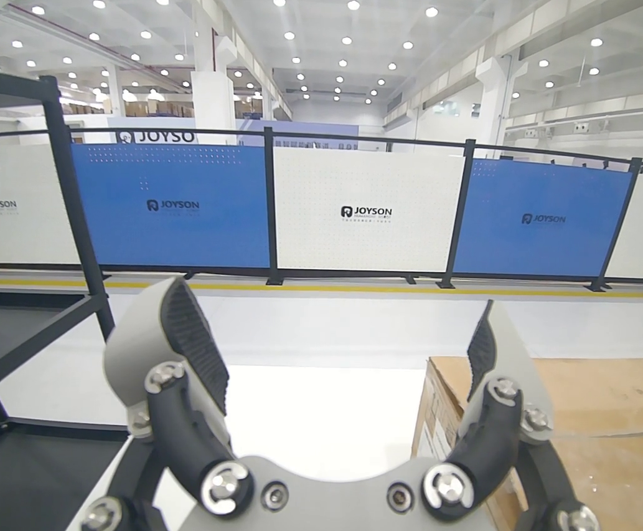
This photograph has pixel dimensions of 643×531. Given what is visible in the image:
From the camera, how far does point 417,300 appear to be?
227.4 centimetres

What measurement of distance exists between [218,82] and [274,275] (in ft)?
12.005

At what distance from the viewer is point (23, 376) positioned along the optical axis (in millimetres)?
1305

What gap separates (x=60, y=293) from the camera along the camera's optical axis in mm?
527

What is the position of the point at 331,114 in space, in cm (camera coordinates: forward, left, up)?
(649.6, -21.4, 319.1)

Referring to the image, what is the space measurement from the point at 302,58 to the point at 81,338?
6.275 metres

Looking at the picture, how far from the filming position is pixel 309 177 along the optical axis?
2.252 meters

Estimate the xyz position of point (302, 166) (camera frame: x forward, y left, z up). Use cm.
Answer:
(222.7, 13.3, 72.2)

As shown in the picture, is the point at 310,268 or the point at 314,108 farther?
the point at 314,108

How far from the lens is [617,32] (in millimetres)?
3948

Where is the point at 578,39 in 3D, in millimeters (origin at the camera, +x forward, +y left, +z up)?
(4264, -3991, 3566)

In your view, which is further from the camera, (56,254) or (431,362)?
(56,254)

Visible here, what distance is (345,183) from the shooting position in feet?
7.430

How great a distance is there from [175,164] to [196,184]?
0.185 m

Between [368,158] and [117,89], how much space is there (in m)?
5.236

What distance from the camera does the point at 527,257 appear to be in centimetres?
240.3

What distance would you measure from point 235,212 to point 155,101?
4452 millimetres

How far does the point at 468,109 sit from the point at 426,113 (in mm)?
830

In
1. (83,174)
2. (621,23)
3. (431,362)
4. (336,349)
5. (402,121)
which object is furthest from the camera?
(402,121)

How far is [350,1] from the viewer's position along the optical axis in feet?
15.743

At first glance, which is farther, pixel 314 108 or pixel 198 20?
pixel 314 108

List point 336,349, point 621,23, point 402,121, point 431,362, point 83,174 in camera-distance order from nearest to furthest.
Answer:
point 431,362 → point 336,349 → point 83,174 → point 621,23 → point 402,121

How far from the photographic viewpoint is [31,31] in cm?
443.4
